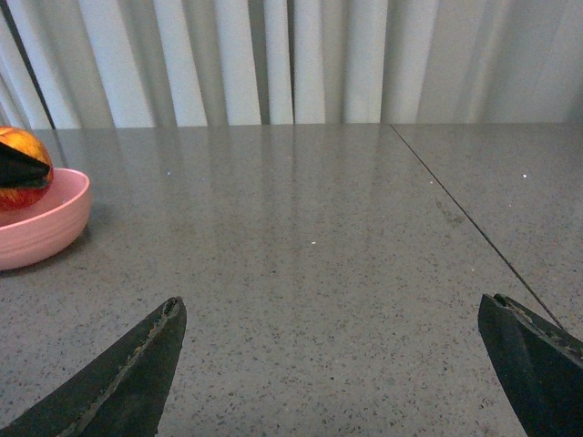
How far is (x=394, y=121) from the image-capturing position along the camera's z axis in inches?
28.00

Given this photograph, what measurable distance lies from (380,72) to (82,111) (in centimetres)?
57.2

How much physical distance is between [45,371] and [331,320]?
0.18 m

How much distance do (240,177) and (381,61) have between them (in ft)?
1.20

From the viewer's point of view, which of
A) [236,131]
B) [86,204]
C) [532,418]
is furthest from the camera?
[236,131]

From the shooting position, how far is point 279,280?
0.29m

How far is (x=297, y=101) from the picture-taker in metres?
0.68

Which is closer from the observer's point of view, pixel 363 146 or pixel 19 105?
pixel 363 146

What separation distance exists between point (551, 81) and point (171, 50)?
27.70 inches

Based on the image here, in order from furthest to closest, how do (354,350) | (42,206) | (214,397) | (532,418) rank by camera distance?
(42,206) > (354,350) > (214,397) > (532,418)

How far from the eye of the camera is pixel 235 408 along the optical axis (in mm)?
199

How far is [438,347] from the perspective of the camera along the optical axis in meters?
0.23

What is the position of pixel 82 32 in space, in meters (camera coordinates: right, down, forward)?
(-0.366, -0.333, 0.627)

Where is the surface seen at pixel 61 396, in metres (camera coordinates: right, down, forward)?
(-0.041, 0.031, 0.064)

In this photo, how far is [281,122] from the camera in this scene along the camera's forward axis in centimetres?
69.6

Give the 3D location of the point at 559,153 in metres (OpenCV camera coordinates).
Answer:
(0.415, -0.108, 0.556)

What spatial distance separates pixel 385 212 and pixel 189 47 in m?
0.46

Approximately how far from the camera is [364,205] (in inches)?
16.08

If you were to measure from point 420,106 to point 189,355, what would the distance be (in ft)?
2.12

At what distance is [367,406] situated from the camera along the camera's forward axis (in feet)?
0.65

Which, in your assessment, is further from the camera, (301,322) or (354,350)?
(301,322)

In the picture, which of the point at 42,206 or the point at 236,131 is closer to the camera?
the point at 42,206

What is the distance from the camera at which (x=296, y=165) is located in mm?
518
